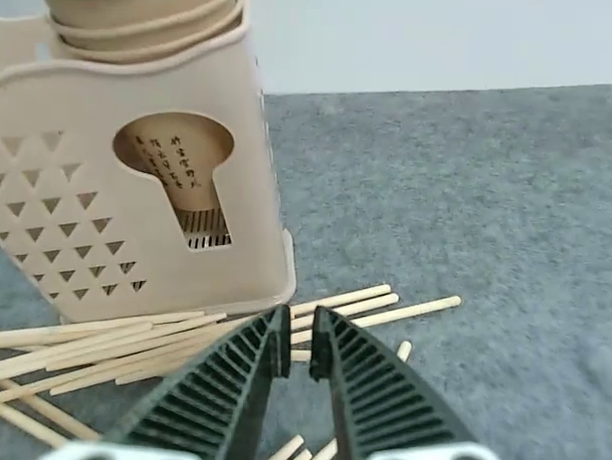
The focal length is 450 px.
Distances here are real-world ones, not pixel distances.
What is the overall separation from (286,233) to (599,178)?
9.12 inches

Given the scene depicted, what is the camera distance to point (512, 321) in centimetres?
24.4

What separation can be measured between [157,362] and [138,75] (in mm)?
149

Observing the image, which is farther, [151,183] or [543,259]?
[543,259]

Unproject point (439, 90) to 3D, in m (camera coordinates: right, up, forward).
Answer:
(0.131, 0.138, 0.441)

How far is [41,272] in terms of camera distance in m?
0.23

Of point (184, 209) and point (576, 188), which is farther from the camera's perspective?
point (576, 188)

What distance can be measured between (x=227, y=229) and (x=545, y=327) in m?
0.18

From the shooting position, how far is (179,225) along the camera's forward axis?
0.723 ft

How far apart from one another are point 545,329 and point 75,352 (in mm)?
255

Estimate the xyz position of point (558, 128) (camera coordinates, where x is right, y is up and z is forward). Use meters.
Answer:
(0.212, 0.085, 0.372)

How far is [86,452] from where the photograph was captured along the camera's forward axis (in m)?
0.07

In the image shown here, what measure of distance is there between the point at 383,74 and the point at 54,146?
334mm

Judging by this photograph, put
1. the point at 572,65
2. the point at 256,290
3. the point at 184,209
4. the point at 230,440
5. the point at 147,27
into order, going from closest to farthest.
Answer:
1. the point at 230,440
2. the point at 147,27
3. the point at 184,209
4. the point at 256,290
5. the point at 572,65

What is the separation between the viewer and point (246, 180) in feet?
0.67

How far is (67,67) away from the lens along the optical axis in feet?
0.52

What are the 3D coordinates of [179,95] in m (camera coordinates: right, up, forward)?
(-0.048, 0.051, 0.171)

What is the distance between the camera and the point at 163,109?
0.17 m

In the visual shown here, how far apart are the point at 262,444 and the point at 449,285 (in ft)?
0.45

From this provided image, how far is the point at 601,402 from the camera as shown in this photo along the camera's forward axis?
0.21m

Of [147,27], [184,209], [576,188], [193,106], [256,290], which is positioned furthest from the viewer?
[576,188]

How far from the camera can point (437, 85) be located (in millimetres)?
438

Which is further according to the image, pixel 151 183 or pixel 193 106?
pixel 151 183
